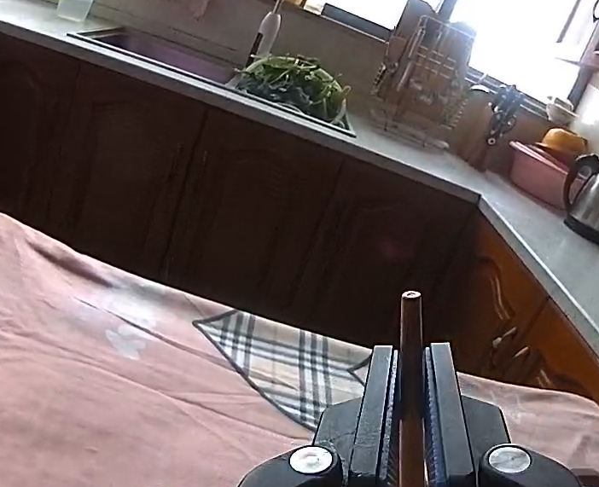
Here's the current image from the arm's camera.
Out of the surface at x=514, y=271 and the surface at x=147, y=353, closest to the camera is the surface at x=147, y=353.
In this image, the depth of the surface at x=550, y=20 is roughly 1703 mm.
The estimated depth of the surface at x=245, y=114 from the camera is 1208 mm.
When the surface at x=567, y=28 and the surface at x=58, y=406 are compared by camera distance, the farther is the surface at x=567, y=28.
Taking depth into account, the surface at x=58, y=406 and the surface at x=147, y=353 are 105 mm apart.
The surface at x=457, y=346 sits 1142 mm from the camera.
